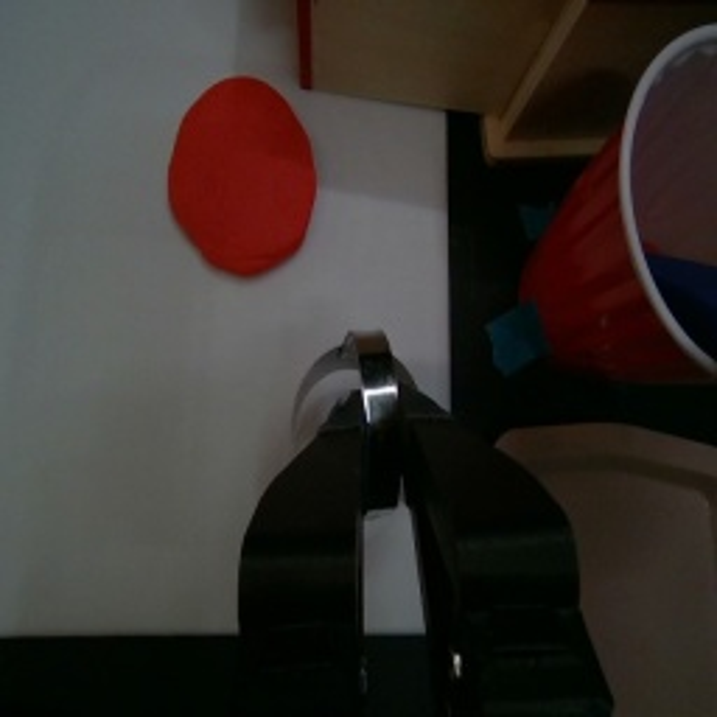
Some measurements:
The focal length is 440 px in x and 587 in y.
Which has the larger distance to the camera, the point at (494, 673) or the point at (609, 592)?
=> the point at (609, 592)
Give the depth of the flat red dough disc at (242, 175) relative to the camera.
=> 0.228 m
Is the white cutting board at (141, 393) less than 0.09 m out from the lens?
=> no
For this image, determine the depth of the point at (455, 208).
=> 0.250 m
